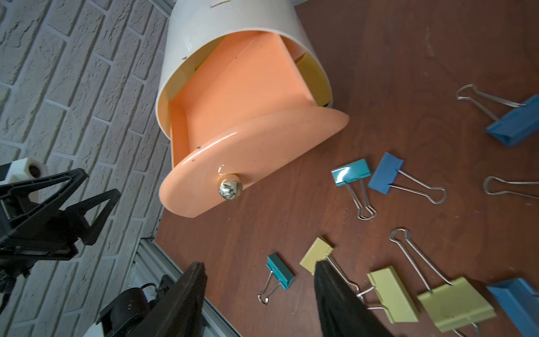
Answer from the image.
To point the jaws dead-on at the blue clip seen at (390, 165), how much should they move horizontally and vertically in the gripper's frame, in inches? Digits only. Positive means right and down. 7.0, 1.1
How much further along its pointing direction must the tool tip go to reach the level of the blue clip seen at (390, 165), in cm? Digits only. 17.4
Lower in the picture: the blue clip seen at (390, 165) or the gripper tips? the gripper tips
